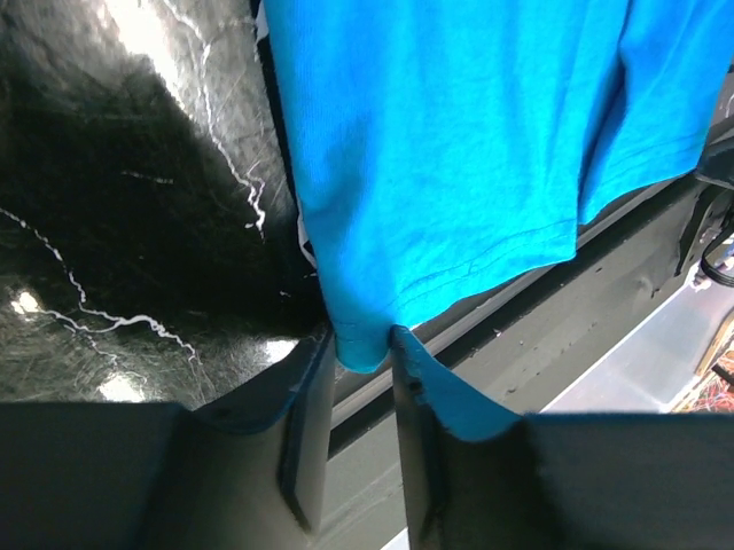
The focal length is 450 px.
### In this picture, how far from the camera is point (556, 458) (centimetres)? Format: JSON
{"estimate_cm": 3.2}

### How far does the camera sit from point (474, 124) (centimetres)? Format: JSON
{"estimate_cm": 13.7}

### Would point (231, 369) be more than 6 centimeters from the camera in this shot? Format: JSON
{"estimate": true}

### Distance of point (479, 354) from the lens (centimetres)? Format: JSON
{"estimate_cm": 22.6}

